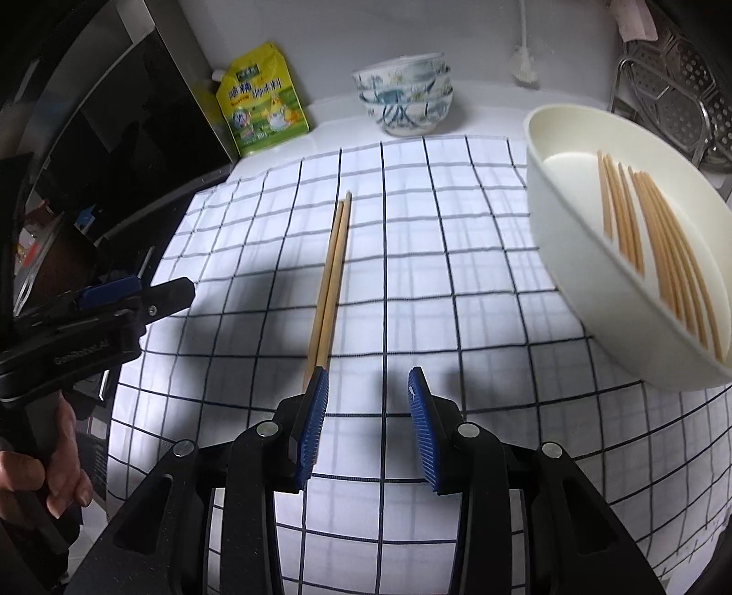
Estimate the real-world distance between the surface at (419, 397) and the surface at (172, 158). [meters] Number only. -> 0.511
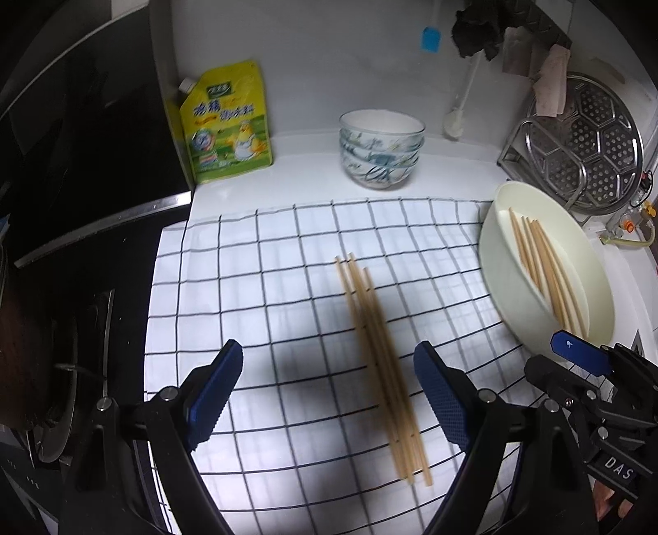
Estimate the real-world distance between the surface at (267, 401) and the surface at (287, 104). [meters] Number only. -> 0.394
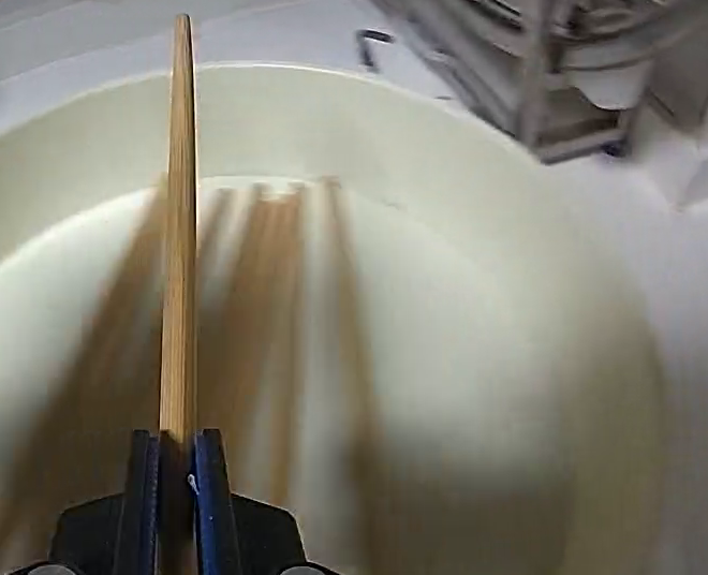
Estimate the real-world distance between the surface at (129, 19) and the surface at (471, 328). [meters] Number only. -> 0.325
